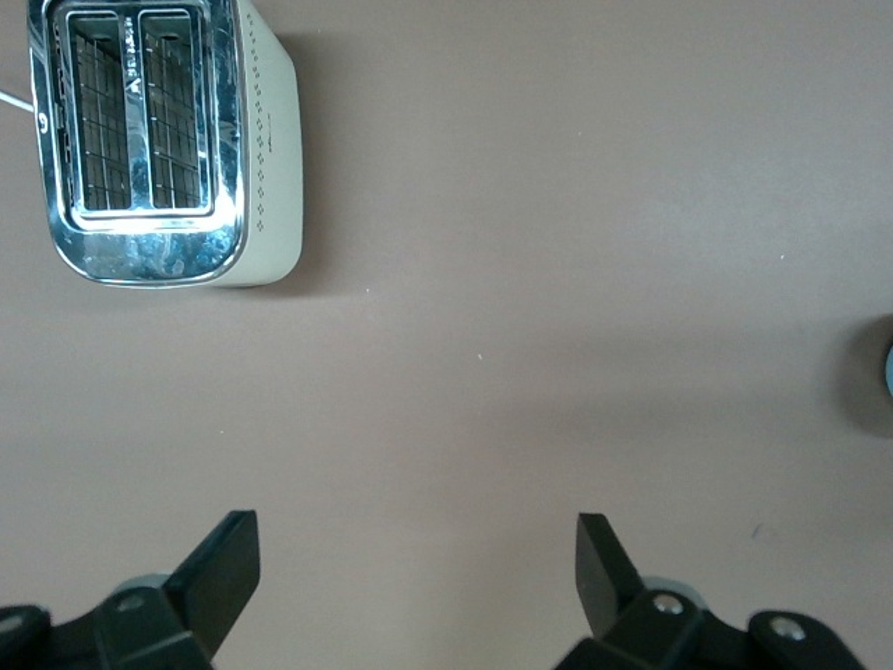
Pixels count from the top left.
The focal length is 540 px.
In gripper-forward terms, how far away is the toaster from the tips? Reply in plain English.
=> Around 10.9 in to go.
need to line the fingers up with the toaster, which way, left or right? Reply in plain English.
=> The toaster? left.
